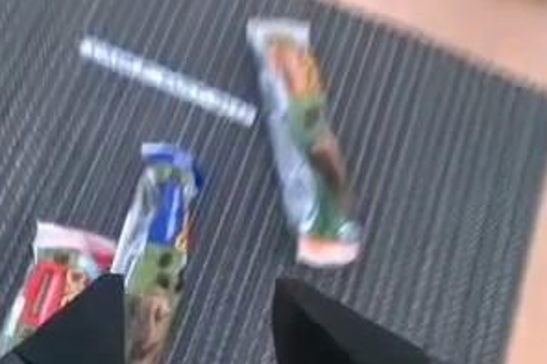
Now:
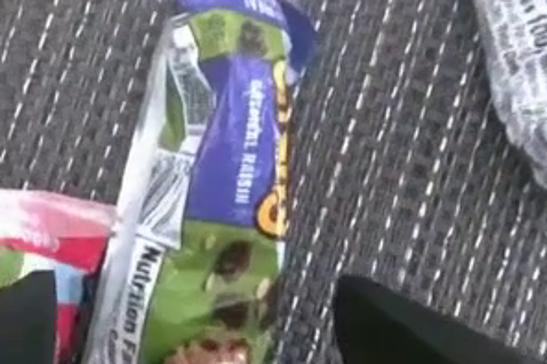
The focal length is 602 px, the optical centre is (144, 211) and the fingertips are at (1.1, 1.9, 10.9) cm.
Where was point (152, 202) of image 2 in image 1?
[134, 236]
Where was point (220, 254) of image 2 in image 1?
[160, 257]
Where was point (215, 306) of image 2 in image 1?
[157, 278]
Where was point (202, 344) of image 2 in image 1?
[151, 293]
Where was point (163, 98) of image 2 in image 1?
[141, 196]
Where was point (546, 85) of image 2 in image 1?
[299, 203]
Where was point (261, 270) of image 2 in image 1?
[176, 265]
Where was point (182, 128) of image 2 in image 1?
[148, 208]
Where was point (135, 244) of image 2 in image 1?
[127, 253]
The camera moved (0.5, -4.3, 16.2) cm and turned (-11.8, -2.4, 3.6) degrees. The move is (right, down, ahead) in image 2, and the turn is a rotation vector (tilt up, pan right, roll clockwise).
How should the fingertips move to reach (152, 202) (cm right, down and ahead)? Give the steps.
In image 1: (134, 236)
Lens distortion: small
With the camera's turn undone = (134, 236) rotated by (11.8, 2.4, -3.6) degrees = (157, 111)
Disparity in y = 111 − 202 = -91 px
Pixels from centre = 111 − 211 = -100 px
Depth = (focal length × move down − pixels from centre × move ahead) ÷ disparity = (602 × (-4.3) − (-100) × 16.2) ÷ (-91) = (-2588.6 − (-1620)) ÷ (-91) = -968.6 ÷ (-91) = 10.6 cm
Right of the camera = (x − centre x) × depth ÷ focal length = (152 − 144) × 10.6 ÷ 602 = 0.1 cm
Down from the camera = (y − centre y) × depth ÷ focal length = (202 − 211) × 10.6 ÷ 602 = -0.2 cm
Offset = (right, down, depth) − fingertips = (0.1, -0.2, 10.6) − (1.1, 1.9, 10.9) = (-1.0, -2.1, -0.3) cm
Between the fingers? no
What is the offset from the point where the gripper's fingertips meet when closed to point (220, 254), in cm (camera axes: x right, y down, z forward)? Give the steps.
In image 1: (160, 257)
Lens distortion: small
With the camera's turn undone = (160, 257) rotated by (11.8, 2.4, -3.6) degrees = (184, 131)
Disparity in y = 131 − 254 = -123 px
Pixels from centre = 131 − 211 = -80 px
Depth = (focal length × move down − pixels from centre × move ahead) ÷ disparity = (602 × (-4.3) − (-80) × 16.2) ÷ (-123) = (-2588.6 − (-1296)) ÷ (-123) = -1292.6 ÷ (-123) = 10.5 cm
Right of the camera = (x − centre x) × depth ÷ focal length = (220 − 144) × 10.5 ÷ 602 = 1.3 cm
Down from the camera = (y − centre y) × depth ÷ focal length = (254 − 211) × 10.5 ÷ 602 = 0.8 cm
Offset = (right, down, depth) − fingertips = (1.3, 0.8, 10.5) − (1.1, 1.9, 10.9) = (0.2, -1.1, -0.4) cm
Between the fingers? maybe
